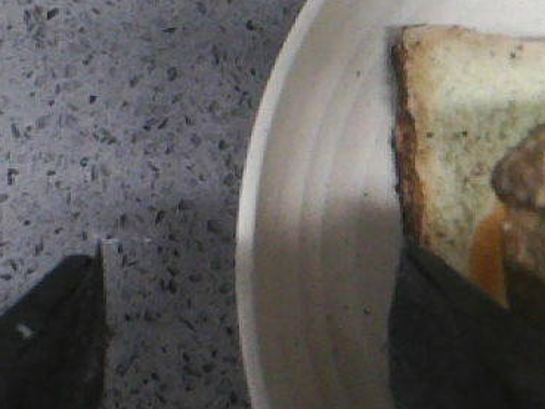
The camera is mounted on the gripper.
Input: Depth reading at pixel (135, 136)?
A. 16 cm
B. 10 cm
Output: A
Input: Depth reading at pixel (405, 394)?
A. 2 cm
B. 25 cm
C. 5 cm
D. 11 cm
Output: D
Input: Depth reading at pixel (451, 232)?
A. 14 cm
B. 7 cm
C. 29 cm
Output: A
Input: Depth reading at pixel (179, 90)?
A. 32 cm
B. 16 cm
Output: B
